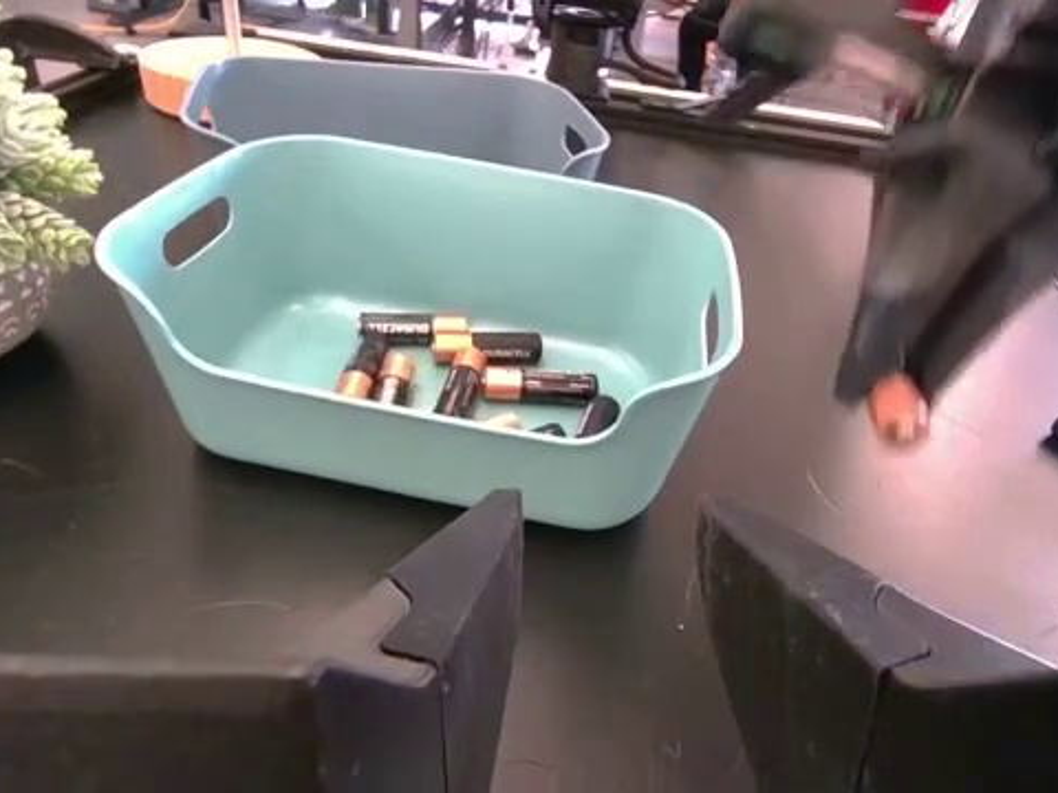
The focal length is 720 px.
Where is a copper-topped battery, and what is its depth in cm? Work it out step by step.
Position in the image: (510, 344)
Edges: (433, 348), (541, 348)
Size in the image = 541 - 433 = 108 px
Actual size ≈ 5.2 cm
Distance from the camera = focal length · actual size / size in the image = 720 · 5.2 / 108 = 34.7 cm
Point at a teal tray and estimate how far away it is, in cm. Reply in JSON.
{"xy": [373, 227], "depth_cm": 36.0}
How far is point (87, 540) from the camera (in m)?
0.263
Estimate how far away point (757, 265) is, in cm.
45.8
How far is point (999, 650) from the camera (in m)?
0.062
